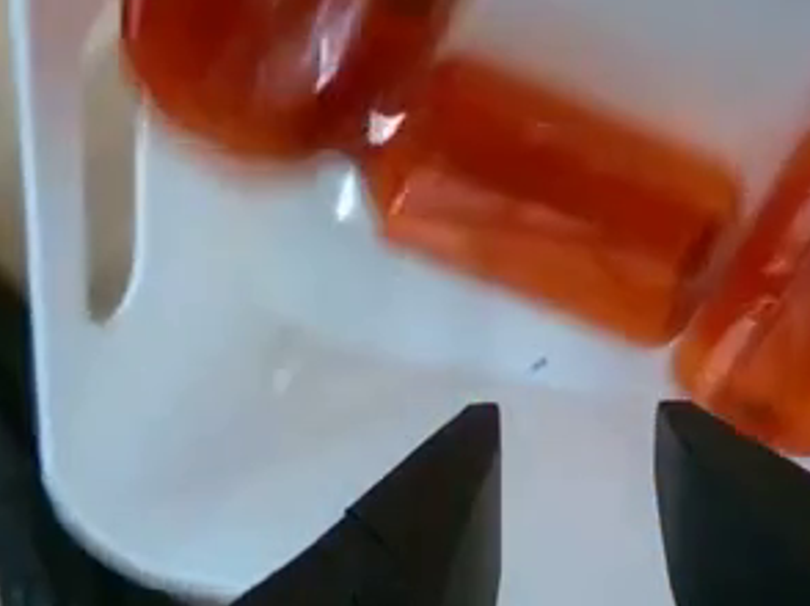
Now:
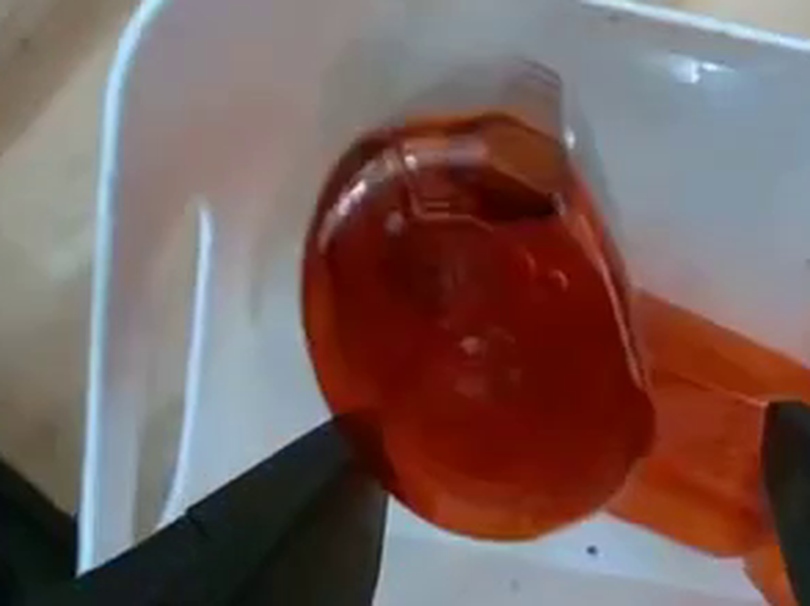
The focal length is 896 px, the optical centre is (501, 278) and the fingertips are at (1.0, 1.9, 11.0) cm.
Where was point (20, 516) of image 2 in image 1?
[8, 321]
